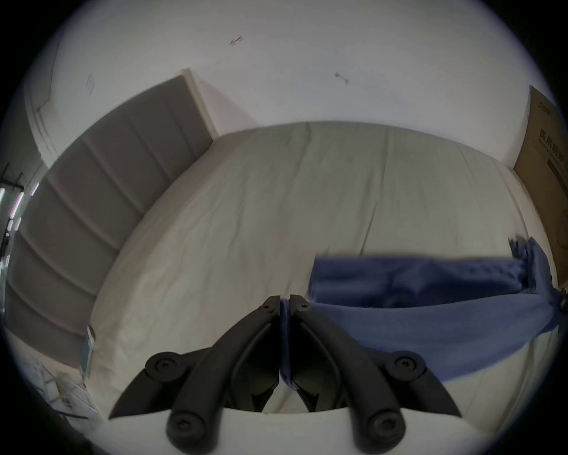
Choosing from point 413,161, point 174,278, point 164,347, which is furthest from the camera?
point 413,161

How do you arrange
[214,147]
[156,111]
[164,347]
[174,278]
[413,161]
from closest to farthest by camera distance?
[164,347] < [174,278] < [413,161] < [156,111] < [214,147]

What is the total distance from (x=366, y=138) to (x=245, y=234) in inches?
15.99

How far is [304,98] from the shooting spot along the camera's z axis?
0.492 m

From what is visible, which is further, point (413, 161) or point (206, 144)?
point (206, 144)

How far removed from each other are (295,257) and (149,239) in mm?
355

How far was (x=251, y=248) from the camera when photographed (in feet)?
0.803

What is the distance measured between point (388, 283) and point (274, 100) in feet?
2.222

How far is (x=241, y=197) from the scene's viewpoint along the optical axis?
326mm

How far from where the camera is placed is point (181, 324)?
0.614 ft

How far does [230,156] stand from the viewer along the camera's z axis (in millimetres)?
468

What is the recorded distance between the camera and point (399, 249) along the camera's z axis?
19.3cm

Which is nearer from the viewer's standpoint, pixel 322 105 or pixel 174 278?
pixel 174 278

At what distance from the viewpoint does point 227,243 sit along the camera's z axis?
26.1 centimetres

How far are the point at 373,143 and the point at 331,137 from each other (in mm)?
119

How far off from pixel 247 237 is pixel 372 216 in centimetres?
19.6

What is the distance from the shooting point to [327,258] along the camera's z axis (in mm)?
209

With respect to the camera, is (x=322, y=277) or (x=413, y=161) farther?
(x=413, y=161)

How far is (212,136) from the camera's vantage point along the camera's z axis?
2.174 feet

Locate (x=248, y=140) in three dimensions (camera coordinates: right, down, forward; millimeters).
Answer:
(-124, -304, 524)

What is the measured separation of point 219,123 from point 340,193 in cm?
70.0

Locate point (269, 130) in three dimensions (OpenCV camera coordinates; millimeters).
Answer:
(-55, -352, 542)

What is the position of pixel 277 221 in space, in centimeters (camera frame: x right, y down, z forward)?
(-1.1, -1.1, 26.6)
